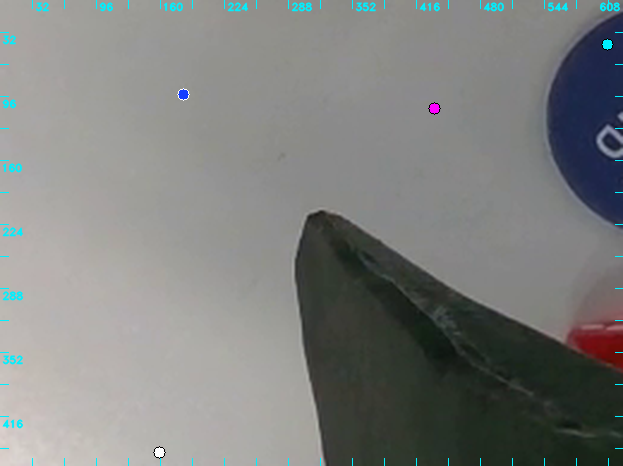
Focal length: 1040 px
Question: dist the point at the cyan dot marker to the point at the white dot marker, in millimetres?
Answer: 125

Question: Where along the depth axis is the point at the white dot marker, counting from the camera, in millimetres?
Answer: 227

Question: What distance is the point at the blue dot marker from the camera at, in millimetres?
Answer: 222

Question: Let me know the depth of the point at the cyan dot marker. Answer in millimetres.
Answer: 222

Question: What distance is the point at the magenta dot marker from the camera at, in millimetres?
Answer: 224

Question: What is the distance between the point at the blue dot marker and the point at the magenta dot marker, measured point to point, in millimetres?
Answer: 52

